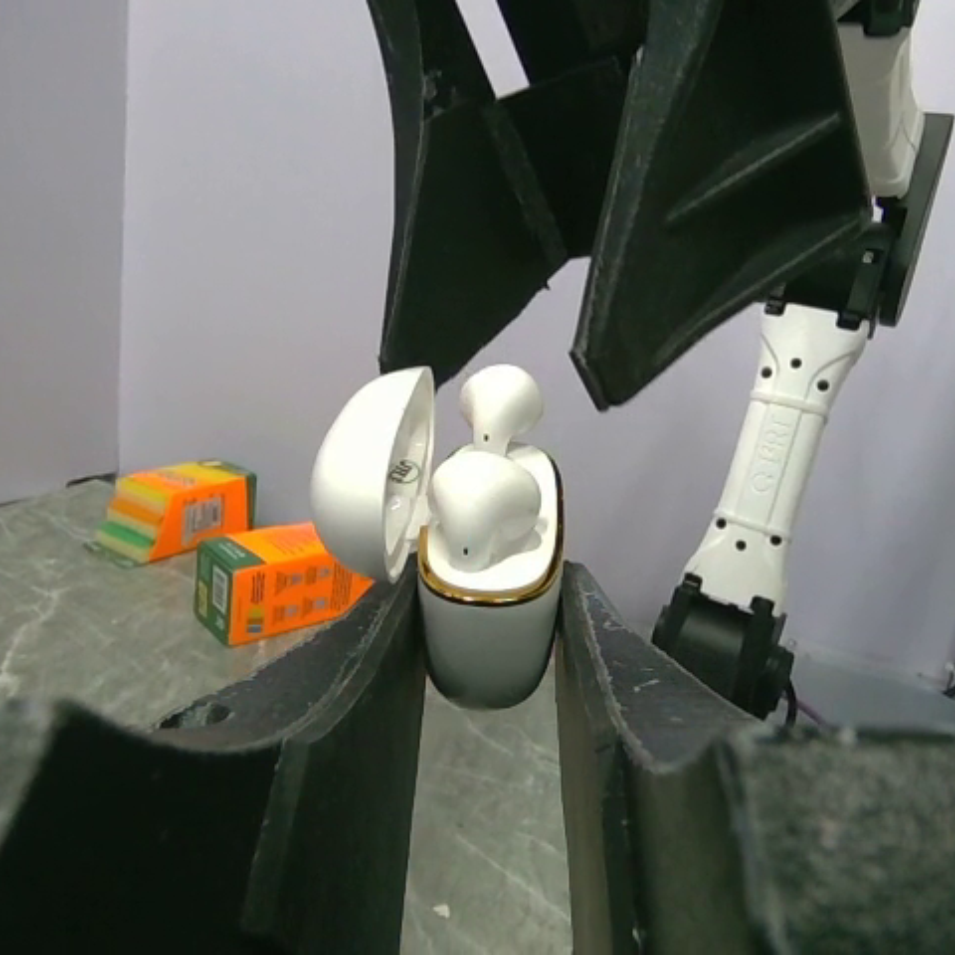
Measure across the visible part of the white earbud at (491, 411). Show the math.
Real size ≈ 1.5 cm
Edge pixels: (465, 421), (540, 394)
Apparent size = √((540 - 465)² + (421 - 394)²) = 80 px
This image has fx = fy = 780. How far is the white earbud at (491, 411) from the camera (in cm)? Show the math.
Distance = focal length × real size / apparent size = 780 × 1.5 / 80 = 14.6 cm
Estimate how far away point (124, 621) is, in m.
0.650
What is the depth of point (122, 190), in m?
0.903
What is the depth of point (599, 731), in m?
0.074
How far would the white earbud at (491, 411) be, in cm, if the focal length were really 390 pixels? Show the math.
Distance = focal length × real size / apparent size = 390 × 1.5 / 80 = 7.3 cm
